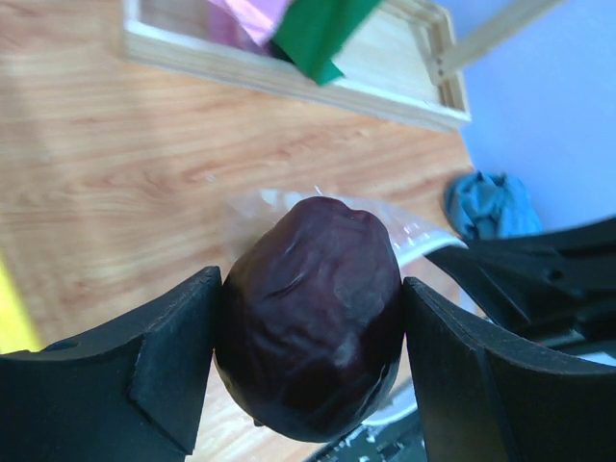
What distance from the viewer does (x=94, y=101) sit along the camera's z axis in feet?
1.315

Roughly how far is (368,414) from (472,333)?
5.3cm

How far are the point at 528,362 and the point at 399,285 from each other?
7.1cm

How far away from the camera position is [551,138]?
2.179 feet

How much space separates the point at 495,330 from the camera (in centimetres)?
9.2

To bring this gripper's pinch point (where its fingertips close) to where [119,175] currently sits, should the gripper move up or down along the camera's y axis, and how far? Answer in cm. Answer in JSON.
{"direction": "up", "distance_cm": 8.1}

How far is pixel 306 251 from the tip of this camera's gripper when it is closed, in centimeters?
3.0

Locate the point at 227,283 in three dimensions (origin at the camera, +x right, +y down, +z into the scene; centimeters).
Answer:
(-3.0, 1.7, 13.3)

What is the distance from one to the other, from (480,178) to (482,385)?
2.157 feet

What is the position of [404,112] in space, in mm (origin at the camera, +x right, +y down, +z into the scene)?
(149, -201, 615)

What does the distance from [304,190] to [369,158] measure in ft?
0.458

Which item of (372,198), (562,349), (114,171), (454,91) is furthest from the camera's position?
(454,91)

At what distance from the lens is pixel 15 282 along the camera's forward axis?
33.4 cm

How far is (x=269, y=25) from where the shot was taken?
11.22 inches

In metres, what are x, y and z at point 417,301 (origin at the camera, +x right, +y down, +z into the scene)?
(0.034, 0.022, 0.125)

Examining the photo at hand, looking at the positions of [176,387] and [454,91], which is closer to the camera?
[176,387]

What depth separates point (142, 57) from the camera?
42.4 centimetres

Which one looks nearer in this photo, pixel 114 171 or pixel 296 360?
pixel 296 360

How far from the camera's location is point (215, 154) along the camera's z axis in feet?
1.512

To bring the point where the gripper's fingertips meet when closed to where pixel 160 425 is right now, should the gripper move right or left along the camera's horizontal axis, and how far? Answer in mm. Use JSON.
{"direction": "left", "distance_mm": 36}

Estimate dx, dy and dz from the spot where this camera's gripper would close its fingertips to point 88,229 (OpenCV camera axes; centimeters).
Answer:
(-22.5, -2.3, 22.4)

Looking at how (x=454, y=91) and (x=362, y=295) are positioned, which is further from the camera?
(x=454, y=91)

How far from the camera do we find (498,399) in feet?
0.232

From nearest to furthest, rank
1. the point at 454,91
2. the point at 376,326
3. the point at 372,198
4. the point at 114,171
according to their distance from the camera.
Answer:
the point at 376,326 → the point at 114,171 → the point at 372,198 → the point at 454,91

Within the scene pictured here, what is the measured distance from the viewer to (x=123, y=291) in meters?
0.378

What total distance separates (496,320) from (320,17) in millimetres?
331

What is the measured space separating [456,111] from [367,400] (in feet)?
2.127
